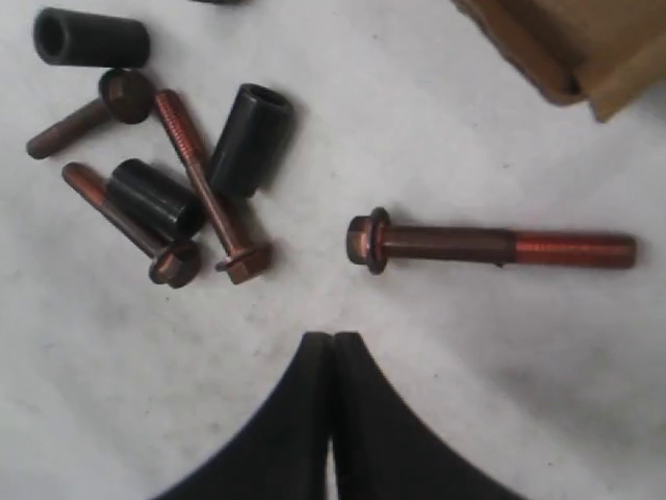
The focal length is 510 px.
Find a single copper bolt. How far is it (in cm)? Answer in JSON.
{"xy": [488, 246], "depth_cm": 14.1}
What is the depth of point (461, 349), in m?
0.161
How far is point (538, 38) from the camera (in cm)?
13.2
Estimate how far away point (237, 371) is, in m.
0.208
